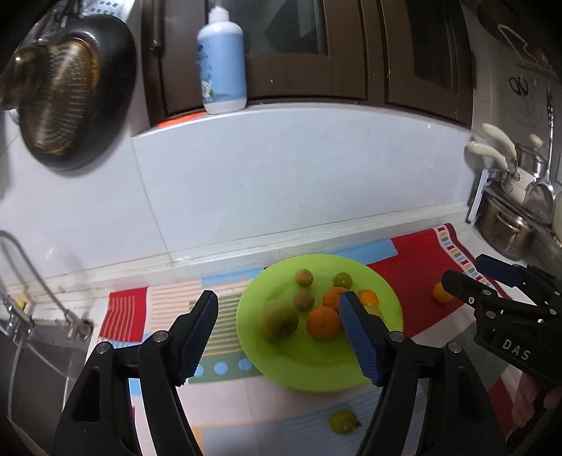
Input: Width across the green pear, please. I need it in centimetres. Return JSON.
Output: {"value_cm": 4.8}
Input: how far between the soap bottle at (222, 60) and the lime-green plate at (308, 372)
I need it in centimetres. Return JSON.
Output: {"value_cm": 37.4}
